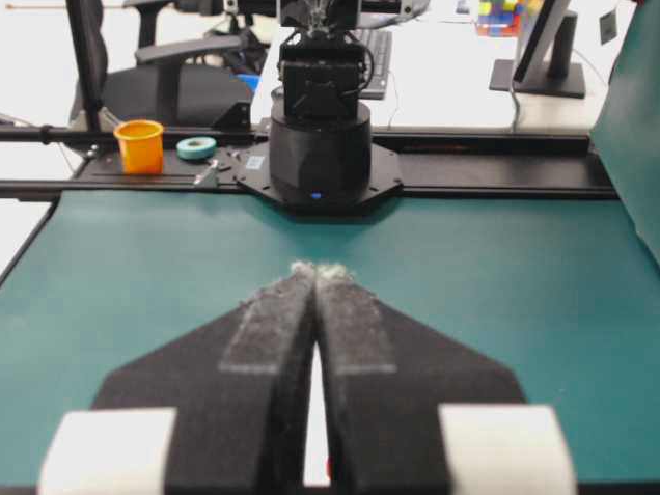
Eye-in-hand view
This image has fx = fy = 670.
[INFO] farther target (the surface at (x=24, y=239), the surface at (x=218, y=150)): The surface at (x=218, y=150)
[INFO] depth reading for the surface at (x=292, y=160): 30.2 in
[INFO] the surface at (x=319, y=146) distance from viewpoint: 29.4 in
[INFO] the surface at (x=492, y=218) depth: 31.6 in
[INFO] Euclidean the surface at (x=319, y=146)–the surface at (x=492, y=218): 8.9 in
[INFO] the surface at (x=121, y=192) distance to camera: 32.7 in
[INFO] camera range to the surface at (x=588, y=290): 26.8 in
